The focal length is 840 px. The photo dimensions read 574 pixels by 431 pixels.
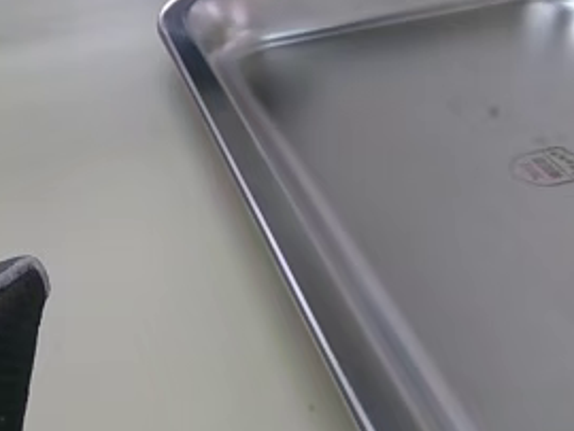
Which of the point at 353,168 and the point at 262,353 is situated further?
the point at 353,168

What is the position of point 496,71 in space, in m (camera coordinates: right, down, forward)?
(0.084, -0.058, 0.336)

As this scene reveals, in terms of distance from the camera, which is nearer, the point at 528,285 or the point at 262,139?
the point at 528,285

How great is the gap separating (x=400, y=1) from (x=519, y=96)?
8.6 centimetres

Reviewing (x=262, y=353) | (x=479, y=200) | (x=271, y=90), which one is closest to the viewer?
(x=262, y=353)

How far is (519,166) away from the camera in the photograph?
0.914 feet

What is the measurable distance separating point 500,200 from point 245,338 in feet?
0.32

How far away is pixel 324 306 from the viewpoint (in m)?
0.18

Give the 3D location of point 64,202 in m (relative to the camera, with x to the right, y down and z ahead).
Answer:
(-0.077, -0.004, 0.285)

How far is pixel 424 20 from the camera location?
1.243 ft

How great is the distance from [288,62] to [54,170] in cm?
10.9

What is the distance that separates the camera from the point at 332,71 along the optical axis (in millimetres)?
345

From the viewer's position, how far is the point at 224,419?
0.641 feet

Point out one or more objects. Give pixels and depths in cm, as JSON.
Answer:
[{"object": "tray", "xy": [419, 62], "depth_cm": 34.7}]

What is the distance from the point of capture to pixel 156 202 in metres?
0.28

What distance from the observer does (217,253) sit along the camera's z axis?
0.25 meters

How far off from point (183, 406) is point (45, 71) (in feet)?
0.75

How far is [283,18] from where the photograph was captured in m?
0.36
